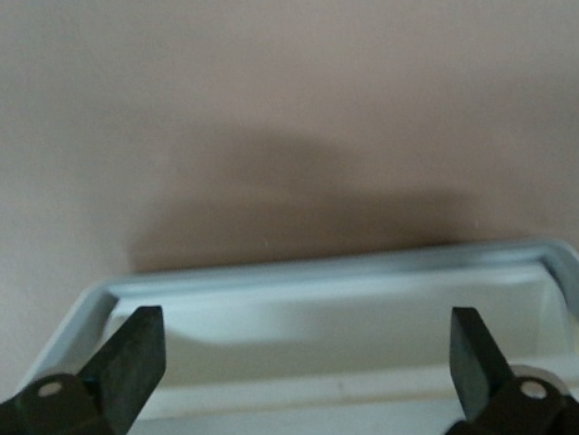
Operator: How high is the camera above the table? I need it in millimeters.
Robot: 242 millimetres
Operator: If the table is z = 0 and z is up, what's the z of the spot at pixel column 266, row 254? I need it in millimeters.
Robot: 0 millimetres
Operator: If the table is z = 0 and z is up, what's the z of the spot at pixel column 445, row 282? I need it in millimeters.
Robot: 21 millimetres
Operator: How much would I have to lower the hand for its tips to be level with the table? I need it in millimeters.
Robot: 118 millimetres
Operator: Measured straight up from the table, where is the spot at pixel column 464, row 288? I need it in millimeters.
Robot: 22 millimetres
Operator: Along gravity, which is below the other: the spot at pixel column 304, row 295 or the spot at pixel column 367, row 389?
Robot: The spot at pixel column 304, row 295
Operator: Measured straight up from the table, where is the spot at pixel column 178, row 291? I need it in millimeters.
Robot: 19 millimetres
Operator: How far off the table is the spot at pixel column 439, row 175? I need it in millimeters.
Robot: 0 millimetres
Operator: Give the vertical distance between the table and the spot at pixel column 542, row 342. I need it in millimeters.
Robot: 28 millimetres
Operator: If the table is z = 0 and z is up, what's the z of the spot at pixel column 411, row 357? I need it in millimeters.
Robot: 20 millimetres
